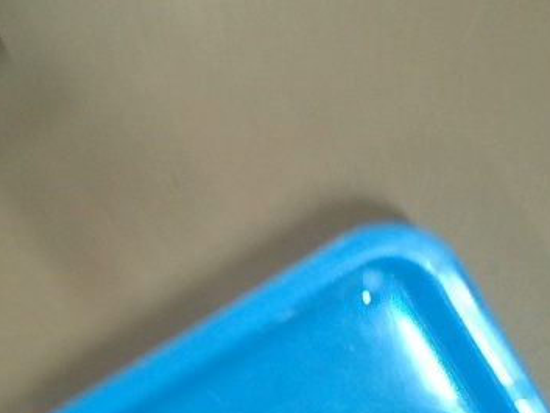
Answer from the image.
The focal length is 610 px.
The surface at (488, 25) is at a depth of 29.5 cm.
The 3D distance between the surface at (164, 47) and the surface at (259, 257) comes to 11.2 cm.
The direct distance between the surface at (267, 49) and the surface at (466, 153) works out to 10.6 cm.
